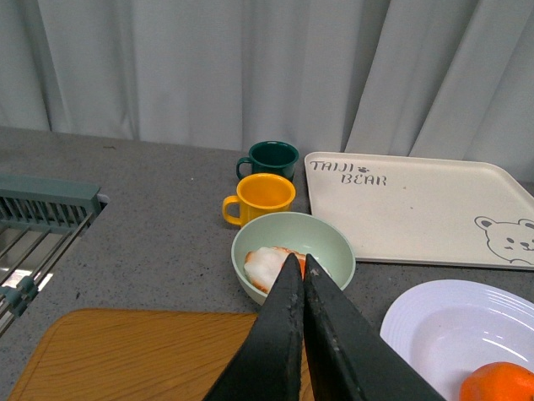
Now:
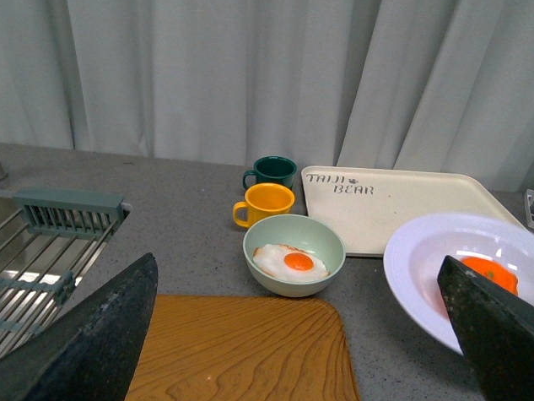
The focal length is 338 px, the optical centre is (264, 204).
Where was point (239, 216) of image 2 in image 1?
[230, 212]
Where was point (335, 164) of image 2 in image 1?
[343, 149]
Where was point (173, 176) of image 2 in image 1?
[159, 163]
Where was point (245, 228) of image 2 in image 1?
[238, 226]
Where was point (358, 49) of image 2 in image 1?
[374, 14]
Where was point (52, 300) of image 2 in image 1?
[8, 311]
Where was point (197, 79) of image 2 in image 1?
[185, 50]
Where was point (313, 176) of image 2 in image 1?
[318, 163]
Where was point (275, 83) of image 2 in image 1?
[275, 56]
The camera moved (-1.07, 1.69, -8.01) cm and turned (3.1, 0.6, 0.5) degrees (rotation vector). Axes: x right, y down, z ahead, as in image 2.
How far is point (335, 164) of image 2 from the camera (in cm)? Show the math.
Same point in image 1: (343, 149)
Lens distortion: small
With the camera's turn undone = (343, 149) rotated by (-3.1, -0.6, -0.5) degrees = (338, 167)
Shift in x = 338 - 335 = 3 px, too small to triangulate
Depth: about 73.5 cm
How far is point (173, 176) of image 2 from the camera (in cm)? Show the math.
Same point in image 1: (159, 163)
Lens distortion: small
With the camera's turn undone = (159, 163) rotated by (-3.1, -0.6, -0.5) degrees = (155, 182)
Shift in x = 155 - 173 = -18 px
Pixels from centre = 155 - 264 = -109 px
Depth = (focal length * move right - pixels from centre * move ahead) / shift = (338 * (-1.07) - (-109) * (-8.01)) / (-18) = (-361.66 - 873.09) / (-18) = -1234.75 / (-18) = 68.6 cm
